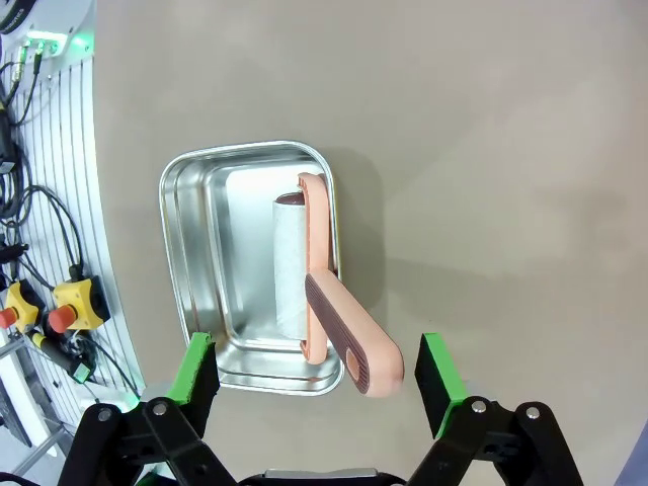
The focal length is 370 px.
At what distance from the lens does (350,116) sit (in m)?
0.263

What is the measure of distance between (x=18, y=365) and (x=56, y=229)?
0.432 metres

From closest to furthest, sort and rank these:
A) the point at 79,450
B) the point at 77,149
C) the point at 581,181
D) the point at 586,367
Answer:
the point at 79,450 < the point at 581,181 < the point at 586,367 < the point at 77,149

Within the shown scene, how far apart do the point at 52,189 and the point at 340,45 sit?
563 millimetres

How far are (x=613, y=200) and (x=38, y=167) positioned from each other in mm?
817

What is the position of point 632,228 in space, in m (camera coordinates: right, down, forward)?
(0.266, -0.017, 0.236)

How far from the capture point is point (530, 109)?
234mm

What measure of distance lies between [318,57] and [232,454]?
0.424 meters

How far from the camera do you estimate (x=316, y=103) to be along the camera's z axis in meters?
0.265

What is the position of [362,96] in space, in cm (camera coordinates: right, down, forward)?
(2.8, -11.3, 25.7)

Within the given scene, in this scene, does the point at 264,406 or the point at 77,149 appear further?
the point at 77,149

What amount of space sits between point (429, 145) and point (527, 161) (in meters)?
0.078

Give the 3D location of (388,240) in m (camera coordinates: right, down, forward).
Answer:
(0.049, -0.006, 0.281)

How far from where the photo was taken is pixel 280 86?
266 millimetres

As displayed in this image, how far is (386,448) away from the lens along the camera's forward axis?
335 millimetres

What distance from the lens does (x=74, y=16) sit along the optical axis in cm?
39.5

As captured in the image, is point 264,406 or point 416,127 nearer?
point 416,127

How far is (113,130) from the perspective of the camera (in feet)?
0.987

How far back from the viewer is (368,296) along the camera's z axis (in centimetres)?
29.6

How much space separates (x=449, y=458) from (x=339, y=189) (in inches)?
8.91

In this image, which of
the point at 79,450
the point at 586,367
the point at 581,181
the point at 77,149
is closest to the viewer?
the point at 79,450

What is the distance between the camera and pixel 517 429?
83 mm

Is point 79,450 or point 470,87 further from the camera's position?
point 470,87
